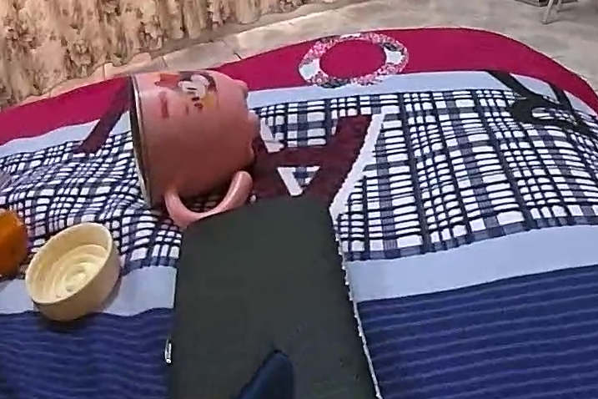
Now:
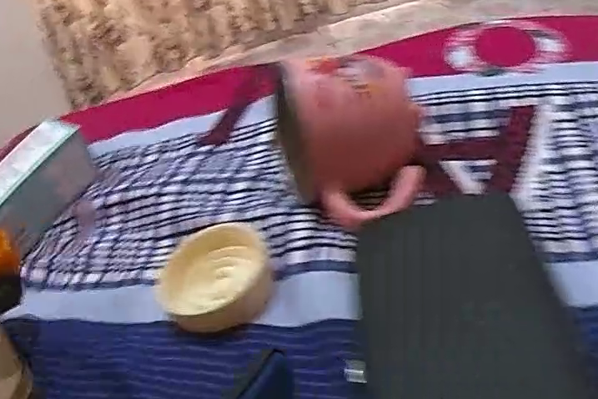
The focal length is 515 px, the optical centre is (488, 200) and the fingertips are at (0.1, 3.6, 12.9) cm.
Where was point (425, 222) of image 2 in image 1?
[240, 222]
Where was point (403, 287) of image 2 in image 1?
[211, 280]
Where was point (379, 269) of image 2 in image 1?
[194, 264]
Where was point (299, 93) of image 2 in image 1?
[143, 105]
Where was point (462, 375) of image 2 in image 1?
[246, 357]
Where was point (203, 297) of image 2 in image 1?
[61, 289]
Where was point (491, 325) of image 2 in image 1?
[278, 314]
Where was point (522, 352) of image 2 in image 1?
[301, 339]
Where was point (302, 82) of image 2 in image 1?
[147, 94]
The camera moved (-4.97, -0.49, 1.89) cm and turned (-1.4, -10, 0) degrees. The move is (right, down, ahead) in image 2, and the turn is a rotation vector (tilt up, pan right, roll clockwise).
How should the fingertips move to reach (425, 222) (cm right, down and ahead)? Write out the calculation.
Match in image 1: (240, 222)
Lens distortion: too large to triangulate
Depth by eye ≈ 22.5 cm
Right of the camera = (x - centre x) × depth / focal length = (425 - 488) × 22.5 / 515 = -2.8 cm
Down from the camera = (y - centre y) × depth / focal length = (222 - 200) × 22.5 / 515 = 1.0 cm
From the fingertips = (right, down, depth) - fingertips = (-2.8, 1.0, 22.5) - (0.1, 3.6, 12.9) = (-2.9, -2.6, 9.6) cm
Between the fingers? no
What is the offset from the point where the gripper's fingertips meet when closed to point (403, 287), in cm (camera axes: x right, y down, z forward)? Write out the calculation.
Match in image 1: (211, 280)
Lens distortion: too large to triangulate
Depth by eye ≈ 19.9 cm
Right of the camera = (x - centre x) × depth / focal length = (403 - 488) × 19.9 / 515 = -3.3 cm
Down from the camera = (y - centre y) × depth / focal length = (287 - 200) × 19.9 / 515 = 3.4 cm
From the fingertips = (right, down, depth) - fingertips = (-3.3, 3.4, 19.9) - (0.1, 3.6, 12.9) = (-3.4, -0.2, 7.0) cm
Between the fingers? no
